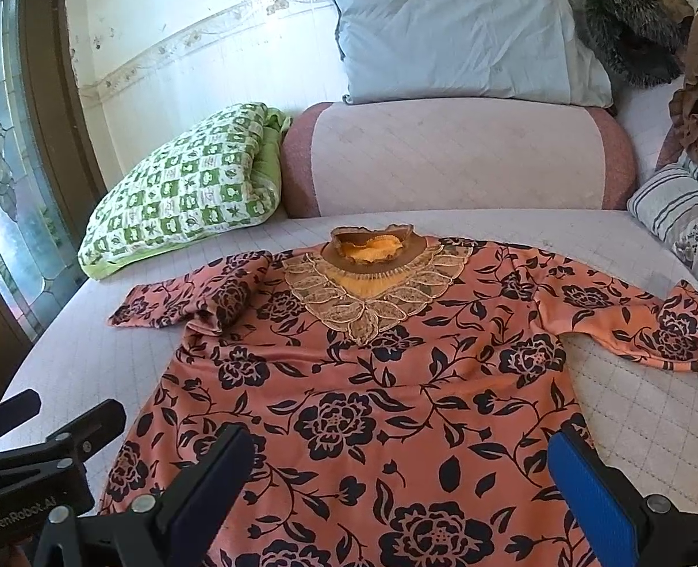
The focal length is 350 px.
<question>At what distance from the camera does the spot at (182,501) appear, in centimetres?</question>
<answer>approximately 6.6 centimetres</answer>
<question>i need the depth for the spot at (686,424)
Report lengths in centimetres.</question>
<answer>approximately 19.4 centimetres</answer>
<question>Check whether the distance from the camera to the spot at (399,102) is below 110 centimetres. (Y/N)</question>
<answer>Y</answer>
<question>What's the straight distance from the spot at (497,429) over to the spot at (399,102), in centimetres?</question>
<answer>approximately 69.4 centimetres</answer>
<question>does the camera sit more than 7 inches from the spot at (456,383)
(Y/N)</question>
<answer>Y</answer>
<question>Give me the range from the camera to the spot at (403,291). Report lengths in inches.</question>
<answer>approximately 17.1 inches</answer>
